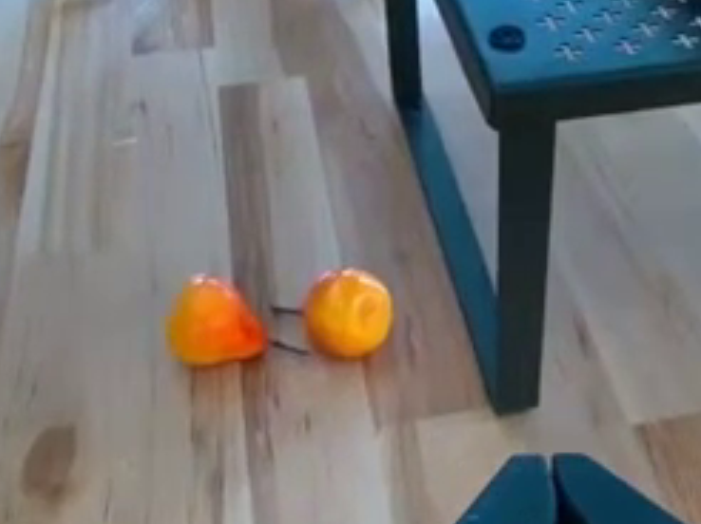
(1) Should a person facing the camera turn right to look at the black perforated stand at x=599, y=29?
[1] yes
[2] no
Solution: 2
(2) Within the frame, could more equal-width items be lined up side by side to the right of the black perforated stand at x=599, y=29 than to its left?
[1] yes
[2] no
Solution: 2
